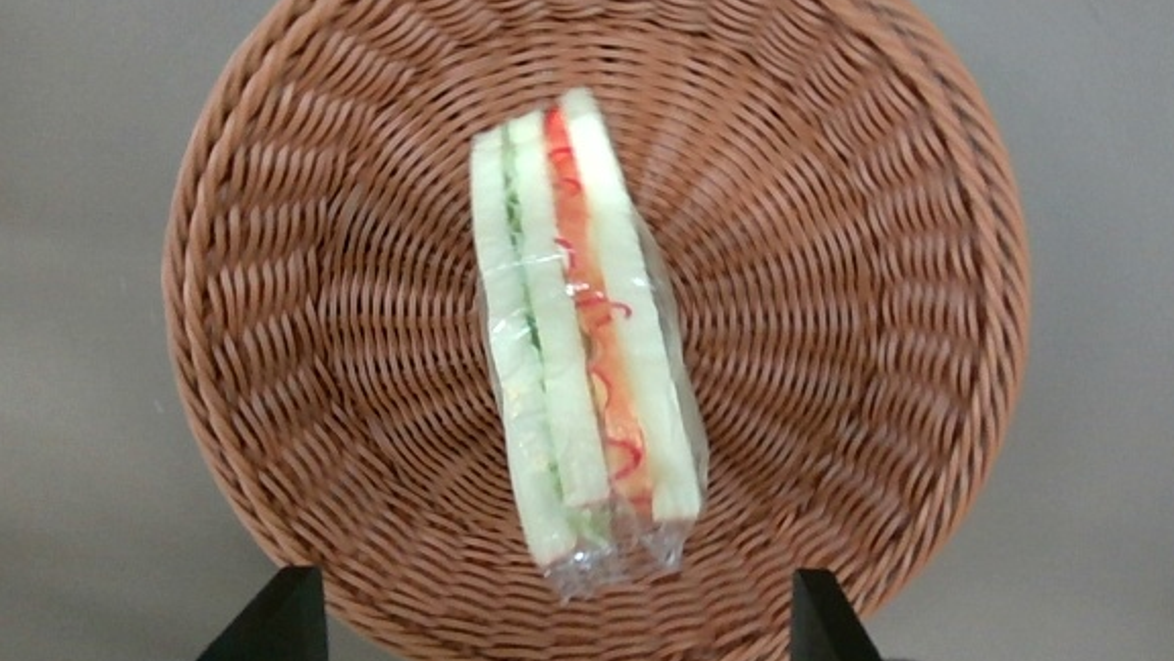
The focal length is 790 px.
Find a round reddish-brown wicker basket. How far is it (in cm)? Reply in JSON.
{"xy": [331, 115], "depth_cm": 27.7}
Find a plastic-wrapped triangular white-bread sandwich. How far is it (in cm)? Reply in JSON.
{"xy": [583, 347], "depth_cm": 22.2}
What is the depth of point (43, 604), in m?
0.361
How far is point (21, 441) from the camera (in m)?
0.339
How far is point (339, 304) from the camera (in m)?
0.313
